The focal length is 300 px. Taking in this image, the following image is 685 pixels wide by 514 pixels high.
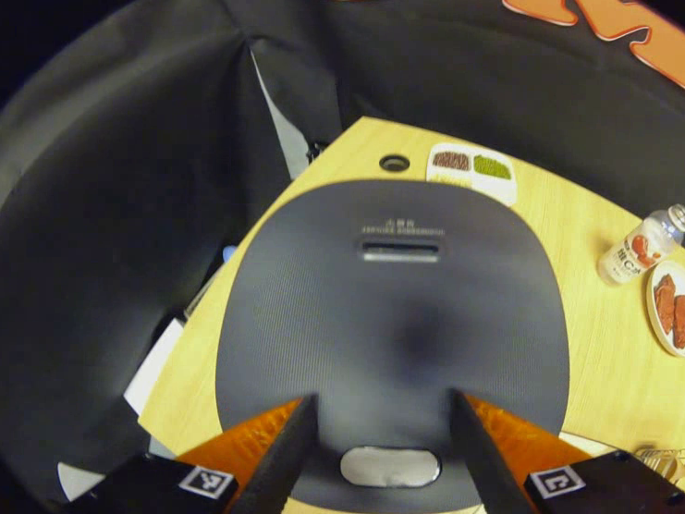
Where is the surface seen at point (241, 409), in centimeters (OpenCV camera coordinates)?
(-6.4, 10.0, 14.7)

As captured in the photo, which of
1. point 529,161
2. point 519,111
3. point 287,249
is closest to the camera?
point 287,249

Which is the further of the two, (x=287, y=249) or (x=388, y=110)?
(x=388, y=110)

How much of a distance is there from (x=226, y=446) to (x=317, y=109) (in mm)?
959

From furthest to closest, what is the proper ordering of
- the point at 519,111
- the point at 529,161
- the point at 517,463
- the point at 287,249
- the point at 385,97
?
the point at 385,97 → the point at 529,161 → the point at 519,111 → the point at 287,249 → the point at 517,463

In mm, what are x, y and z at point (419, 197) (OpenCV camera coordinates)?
(54, -50, 205)

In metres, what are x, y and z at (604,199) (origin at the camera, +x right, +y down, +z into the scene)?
(0.538, -0.163, 0.429)

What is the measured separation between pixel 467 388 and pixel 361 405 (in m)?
0.059

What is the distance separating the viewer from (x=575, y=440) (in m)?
0.211

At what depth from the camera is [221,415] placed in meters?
0.147

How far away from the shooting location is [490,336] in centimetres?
14.6

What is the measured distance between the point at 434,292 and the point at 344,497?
15.1 cm

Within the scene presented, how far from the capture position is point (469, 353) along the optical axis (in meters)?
0.144

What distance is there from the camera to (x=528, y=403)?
120mm

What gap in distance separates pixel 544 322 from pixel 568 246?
34.8cm

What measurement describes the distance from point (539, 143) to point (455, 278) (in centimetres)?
53.3

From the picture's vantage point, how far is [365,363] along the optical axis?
0.495ft

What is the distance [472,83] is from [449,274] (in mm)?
527

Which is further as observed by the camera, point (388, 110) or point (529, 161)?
point (388, 110)

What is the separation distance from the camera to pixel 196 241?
34.26 inches

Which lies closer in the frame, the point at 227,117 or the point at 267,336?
the point at 267,336

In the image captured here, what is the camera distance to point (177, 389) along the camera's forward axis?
0.340 m

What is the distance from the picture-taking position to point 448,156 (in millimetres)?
516
